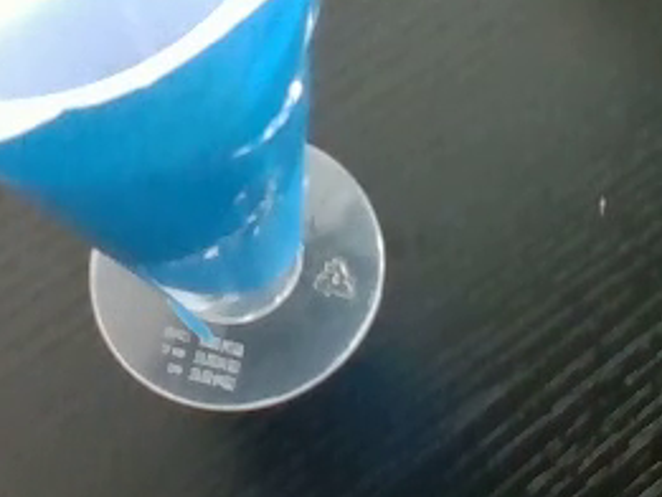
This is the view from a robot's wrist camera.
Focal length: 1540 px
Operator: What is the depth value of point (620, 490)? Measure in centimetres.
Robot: Looks like 25.1 centimetres.
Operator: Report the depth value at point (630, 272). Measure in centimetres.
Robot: Its depth is about 26.5 centimetres.
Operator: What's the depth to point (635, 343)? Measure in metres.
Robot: The depth is 0.260 metres.
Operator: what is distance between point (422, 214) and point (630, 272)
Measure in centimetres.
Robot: Looks like 3.8 centimetres.
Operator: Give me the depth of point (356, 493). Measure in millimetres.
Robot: It's roughly 256 millimetres from the lens.
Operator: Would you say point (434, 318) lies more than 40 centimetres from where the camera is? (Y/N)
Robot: N
